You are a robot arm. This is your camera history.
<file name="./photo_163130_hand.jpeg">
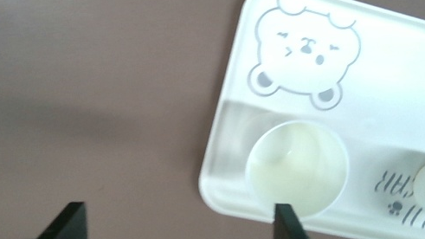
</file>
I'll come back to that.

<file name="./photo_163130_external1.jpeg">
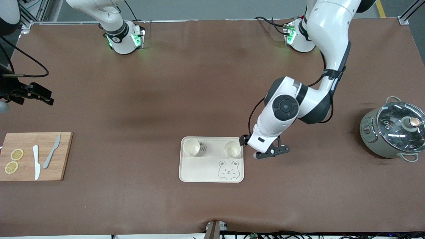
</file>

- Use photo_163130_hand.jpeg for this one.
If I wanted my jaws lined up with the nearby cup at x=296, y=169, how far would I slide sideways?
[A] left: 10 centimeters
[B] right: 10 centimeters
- [B]
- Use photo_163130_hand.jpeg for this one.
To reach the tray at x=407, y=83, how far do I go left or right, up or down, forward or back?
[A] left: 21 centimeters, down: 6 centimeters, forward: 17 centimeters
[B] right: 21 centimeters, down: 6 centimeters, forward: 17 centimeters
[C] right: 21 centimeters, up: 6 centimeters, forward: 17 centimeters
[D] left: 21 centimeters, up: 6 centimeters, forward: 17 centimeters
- [C]
